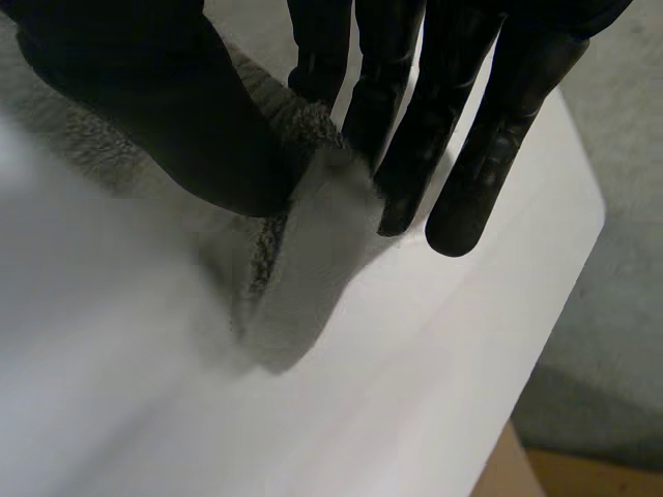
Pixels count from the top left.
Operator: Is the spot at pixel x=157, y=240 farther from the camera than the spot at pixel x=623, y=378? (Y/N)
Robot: N
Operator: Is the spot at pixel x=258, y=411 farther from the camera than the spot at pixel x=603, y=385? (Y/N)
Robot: N
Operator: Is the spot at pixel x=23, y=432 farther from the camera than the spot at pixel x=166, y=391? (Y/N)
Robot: N
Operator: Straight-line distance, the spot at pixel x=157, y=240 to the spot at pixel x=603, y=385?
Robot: 36 inches
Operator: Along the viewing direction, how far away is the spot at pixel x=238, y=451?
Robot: 8 inches
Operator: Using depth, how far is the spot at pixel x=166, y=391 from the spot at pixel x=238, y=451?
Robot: 2 inches
